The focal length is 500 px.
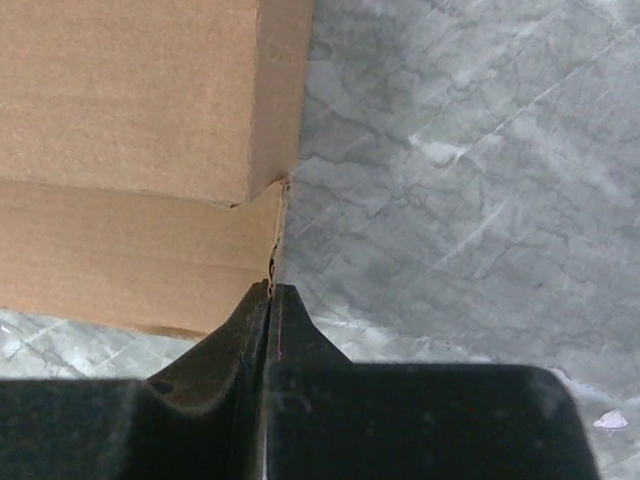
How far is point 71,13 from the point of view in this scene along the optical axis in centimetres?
9.7

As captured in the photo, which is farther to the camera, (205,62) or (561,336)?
(561,336)

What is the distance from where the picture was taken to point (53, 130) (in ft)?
0.341

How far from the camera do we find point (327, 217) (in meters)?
0.168

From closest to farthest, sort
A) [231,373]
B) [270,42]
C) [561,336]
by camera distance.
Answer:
1. [231,373]
2. [270,42]
3. [561,336]

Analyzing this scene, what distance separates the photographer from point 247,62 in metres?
0.097

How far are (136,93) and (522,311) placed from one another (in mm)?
135

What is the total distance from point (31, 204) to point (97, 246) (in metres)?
0.026

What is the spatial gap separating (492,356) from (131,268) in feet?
0.411

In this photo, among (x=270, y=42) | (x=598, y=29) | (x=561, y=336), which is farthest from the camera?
(x=561, y=336)

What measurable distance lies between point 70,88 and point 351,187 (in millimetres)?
90

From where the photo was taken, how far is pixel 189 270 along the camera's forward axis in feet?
0.540

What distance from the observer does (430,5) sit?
0.147 m

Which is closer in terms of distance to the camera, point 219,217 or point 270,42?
point 270,42

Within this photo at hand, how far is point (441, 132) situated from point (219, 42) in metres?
0.083

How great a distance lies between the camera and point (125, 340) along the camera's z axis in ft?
0.627

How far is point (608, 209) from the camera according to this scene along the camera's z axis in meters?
0.157

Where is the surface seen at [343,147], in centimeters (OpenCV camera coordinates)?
(0.7, -2.9, 16.1)

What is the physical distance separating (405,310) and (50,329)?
0.453ft

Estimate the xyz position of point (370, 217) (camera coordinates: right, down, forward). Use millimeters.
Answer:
(16, -7, 166)

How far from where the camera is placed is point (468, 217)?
0.162 m

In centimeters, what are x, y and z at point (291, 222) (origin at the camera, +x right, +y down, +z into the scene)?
(-1.0, -0.6, 17.0)
